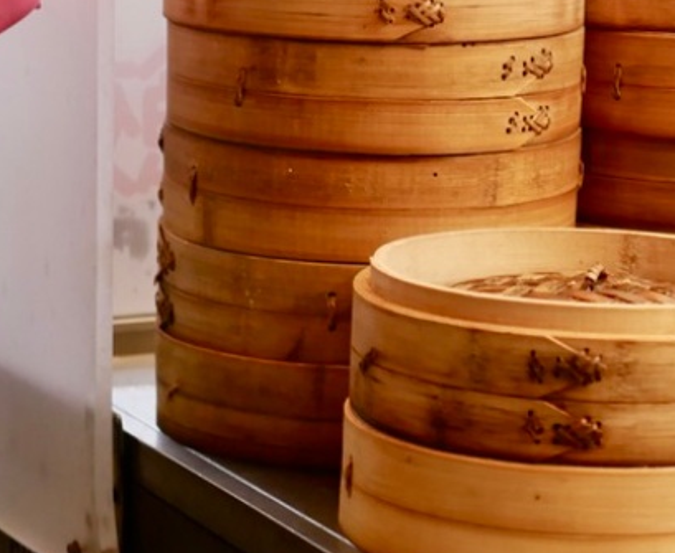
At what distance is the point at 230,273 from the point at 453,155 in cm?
20

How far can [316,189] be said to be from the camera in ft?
5.23

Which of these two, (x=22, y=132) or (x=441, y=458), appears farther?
(x=22, y=132)

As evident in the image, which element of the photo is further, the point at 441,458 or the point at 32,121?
the point at 32,121

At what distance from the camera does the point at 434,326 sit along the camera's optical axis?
1372 mm

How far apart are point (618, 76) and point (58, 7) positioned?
456 mm

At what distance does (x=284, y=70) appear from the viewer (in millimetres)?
1582

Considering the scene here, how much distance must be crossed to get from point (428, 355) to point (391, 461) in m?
0.08

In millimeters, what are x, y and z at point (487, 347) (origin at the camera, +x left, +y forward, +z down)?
(-95, 1349, 45)

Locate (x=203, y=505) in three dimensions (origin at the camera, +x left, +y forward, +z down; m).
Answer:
(0.10, 1.63, 0.17)

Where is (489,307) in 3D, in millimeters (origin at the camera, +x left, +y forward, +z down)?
(-97, 1357, 20)

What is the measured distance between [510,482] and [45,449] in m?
0.58

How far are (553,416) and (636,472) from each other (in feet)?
0.21

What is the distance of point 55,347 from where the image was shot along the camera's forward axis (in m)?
1.77

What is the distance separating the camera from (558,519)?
134cm

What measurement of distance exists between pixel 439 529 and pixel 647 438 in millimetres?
148

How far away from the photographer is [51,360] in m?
1.78

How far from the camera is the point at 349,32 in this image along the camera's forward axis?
1.56 m

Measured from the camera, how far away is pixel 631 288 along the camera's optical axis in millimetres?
1470

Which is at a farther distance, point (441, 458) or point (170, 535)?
point (170, 535)

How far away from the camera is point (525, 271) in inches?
61.2
